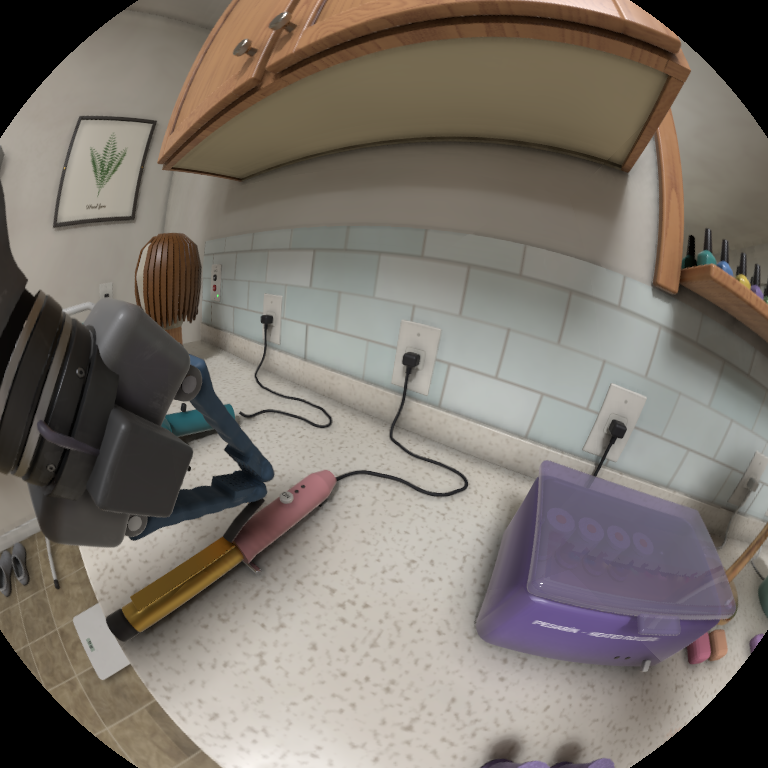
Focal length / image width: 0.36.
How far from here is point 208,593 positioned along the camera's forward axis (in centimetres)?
15.7

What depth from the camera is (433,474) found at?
37.7 centimetres

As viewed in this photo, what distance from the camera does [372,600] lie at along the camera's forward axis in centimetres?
19.3

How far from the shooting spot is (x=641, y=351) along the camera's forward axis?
261mm

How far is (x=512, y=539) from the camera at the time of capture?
0.717ft

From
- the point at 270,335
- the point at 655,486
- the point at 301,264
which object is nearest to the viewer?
the point at 655,486

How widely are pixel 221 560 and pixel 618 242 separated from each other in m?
0.57

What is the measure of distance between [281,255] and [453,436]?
0.51m

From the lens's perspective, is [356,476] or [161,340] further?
[356,476]

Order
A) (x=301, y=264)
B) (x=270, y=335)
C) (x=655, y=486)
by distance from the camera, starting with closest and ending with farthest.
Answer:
(x=655, y=486) → (x=301, y=264) → (x=270, y=335)

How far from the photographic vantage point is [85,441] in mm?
46

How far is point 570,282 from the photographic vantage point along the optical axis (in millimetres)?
294

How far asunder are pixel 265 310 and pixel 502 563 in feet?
2.12

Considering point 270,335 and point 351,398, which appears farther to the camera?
point 270,335

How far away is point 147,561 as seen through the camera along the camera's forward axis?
0.16 m

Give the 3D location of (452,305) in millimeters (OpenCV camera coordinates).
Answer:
(102, -117, 389)

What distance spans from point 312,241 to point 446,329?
31.6 cm

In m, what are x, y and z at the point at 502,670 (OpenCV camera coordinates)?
(0.099, 0.240, 0.123)

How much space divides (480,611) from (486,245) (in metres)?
0.44

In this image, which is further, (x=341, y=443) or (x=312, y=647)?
(x=341, y=443)

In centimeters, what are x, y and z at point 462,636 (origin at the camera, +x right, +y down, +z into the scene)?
(6.8, 21.9, 16.0)

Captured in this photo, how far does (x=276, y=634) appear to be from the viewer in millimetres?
144

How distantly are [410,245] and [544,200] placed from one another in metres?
0.22
